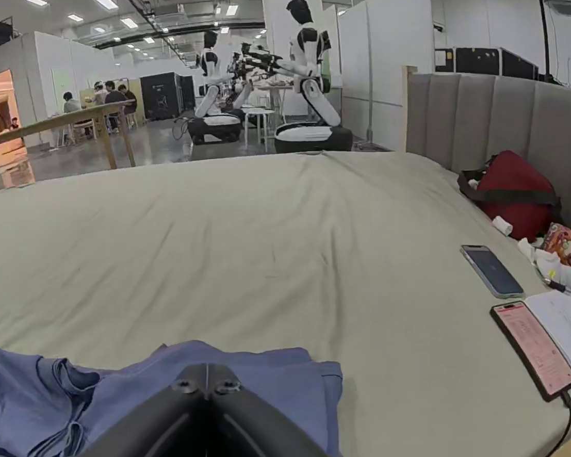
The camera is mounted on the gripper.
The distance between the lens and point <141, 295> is 359 mm.
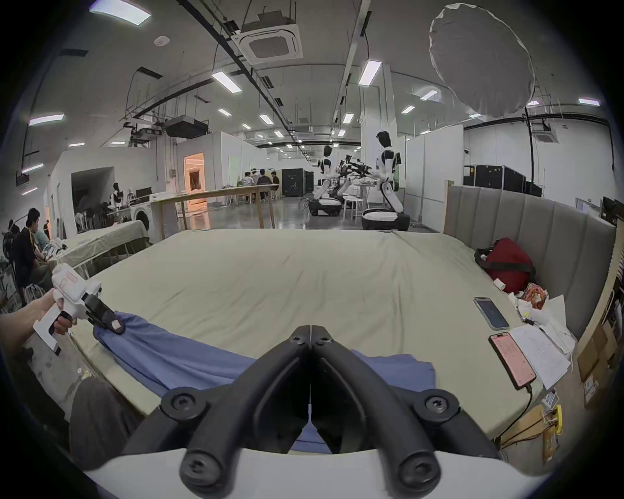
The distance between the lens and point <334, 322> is 387 mm.
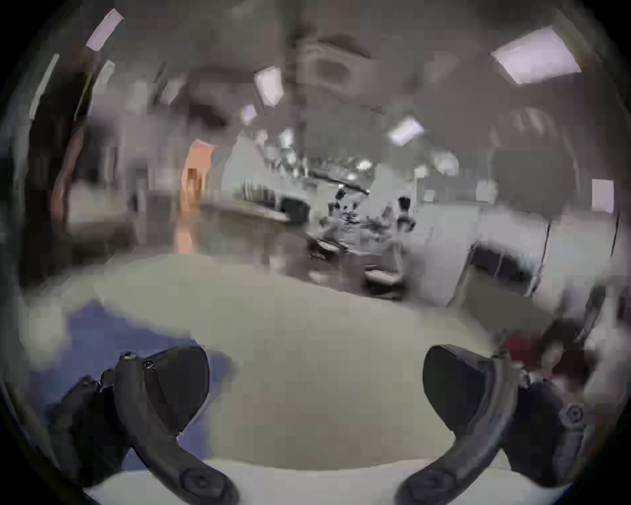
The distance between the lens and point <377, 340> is 623 mm.
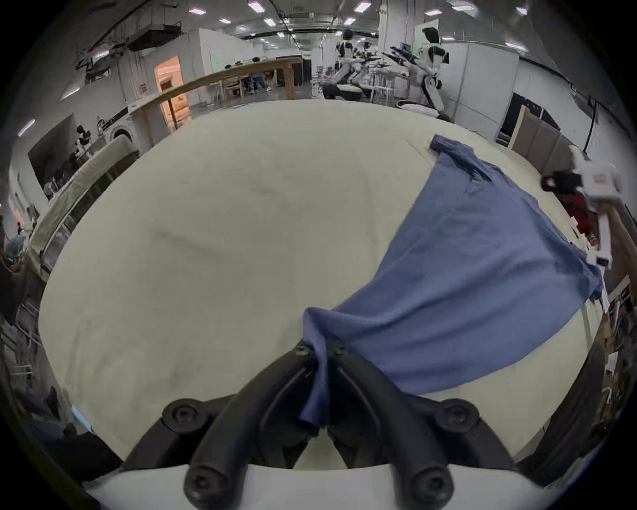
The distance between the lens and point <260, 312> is 126 mm.
